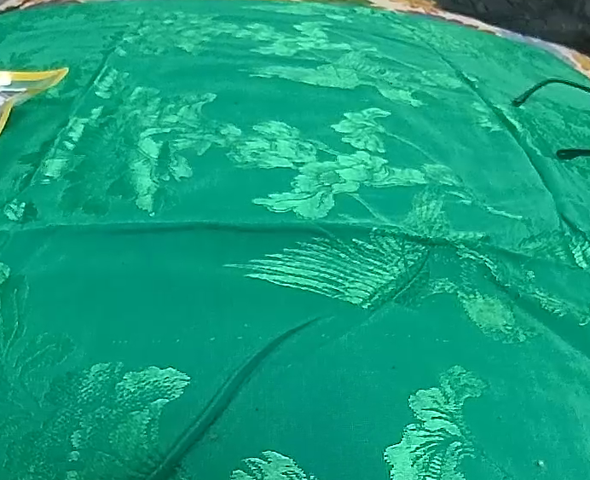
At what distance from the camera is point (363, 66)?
0.351m

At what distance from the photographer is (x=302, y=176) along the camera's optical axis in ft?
0.731

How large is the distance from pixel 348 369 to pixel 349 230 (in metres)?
0.065

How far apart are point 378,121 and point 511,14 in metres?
0.873

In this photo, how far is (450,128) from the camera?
0.288 metres

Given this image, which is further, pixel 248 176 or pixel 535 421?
pixel 248 176

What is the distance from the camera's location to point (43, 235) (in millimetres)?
177

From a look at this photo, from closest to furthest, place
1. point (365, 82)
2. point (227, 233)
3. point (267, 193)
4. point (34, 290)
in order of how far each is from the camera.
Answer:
point (34, 290) < point (227, 233) < point (267, 193) < point (365, 82)

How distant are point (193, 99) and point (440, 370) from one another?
0.196m

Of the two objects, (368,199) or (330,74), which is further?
(330,74)

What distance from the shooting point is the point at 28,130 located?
0.241 metres

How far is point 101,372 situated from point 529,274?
0.160m

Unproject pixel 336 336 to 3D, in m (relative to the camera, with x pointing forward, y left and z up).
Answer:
(0.155, -0.013, -0.028)

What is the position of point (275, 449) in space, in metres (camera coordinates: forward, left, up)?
(0.123, 0.004, -0.052)

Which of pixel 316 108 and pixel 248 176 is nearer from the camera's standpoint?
pixel 248 176

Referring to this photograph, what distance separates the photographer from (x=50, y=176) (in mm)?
208

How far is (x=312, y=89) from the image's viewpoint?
0.997ft

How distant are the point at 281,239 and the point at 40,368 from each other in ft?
0.306

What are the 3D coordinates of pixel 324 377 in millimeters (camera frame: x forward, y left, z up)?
(143, -9, -38)

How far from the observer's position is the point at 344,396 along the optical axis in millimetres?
138

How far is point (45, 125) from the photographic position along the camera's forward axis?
0.246m

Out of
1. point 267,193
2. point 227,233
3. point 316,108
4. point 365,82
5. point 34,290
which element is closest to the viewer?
point 34,290

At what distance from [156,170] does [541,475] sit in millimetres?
182
